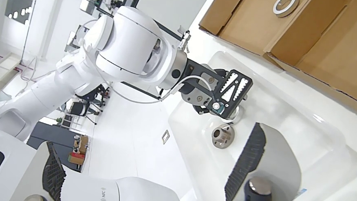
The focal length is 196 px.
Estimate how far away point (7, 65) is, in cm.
565.4
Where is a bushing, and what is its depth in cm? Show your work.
Pixel: (222, 135)
Edges: (211, 136), (234, 136)
Size in pixels = 234 - 211 = 23 px
Real size ≈ 4.8 cm
Depth = focal length · real size / size in pixels = 196 · 4.8 / 23 = 40.9 cm
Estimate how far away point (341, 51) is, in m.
0.279
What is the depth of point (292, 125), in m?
0.316
